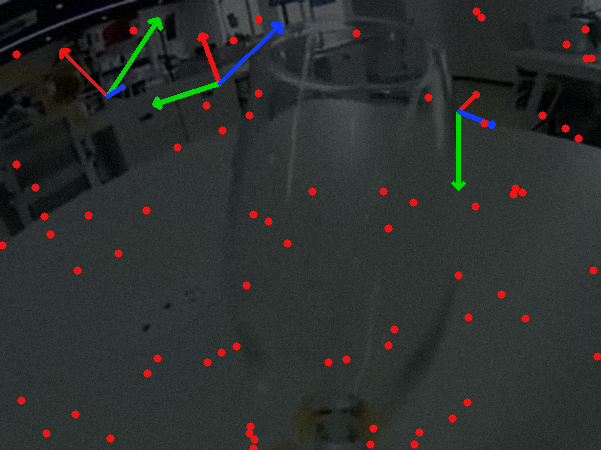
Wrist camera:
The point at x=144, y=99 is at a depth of 226 cm.
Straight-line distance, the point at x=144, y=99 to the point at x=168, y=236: 207 cm.
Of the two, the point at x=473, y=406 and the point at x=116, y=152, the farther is the point at x=116, y=152.
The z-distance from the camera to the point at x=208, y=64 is 385 cm.
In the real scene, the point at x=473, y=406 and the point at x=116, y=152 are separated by 223 cm, point to point.
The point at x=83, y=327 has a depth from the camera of 39 cm.
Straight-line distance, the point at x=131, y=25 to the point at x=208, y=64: 283 cm.
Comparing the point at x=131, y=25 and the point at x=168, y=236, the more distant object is the point at x=131, y=25.
